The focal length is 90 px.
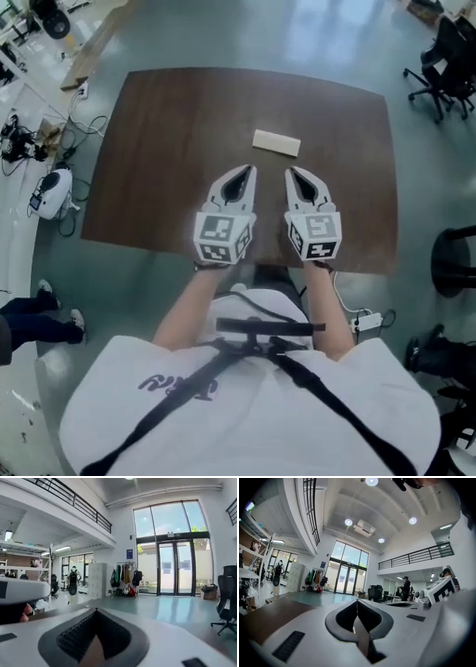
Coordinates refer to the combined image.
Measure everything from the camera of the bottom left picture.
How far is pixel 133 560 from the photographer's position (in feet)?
14.24

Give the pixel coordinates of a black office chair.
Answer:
(231, 591)

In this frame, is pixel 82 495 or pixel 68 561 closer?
pixel 82 495

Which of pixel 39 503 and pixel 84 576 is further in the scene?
pixel 84 576

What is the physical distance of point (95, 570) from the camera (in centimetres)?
459.6

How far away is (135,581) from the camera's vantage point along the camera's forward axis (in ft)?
13.09

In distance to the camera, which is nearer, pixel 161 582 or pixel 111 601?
pixel 111 601

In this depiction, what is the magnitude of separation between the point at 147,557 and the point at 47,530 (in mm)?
4491

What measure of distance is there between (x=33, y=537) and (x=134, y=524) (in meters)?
4.80

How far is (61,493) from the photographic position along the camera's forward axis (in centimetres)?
171.2

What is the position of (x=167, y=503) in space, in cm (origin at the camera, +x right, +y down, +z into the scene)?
(274.7, -340.3, 382.7)

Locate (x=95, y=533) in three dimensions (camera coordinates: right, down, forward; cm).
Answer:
(-80.8, -142.6, 299.2)

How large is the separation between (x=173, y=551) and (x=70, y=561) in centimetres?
648.4

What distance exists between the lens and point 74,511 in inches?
77.89

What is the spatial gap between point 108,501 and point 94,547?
2784mm

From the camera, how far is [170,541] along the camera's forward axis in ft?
13.21

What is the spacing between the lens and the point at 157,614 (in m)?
2.43

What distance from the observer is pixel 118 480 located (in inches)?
135.44
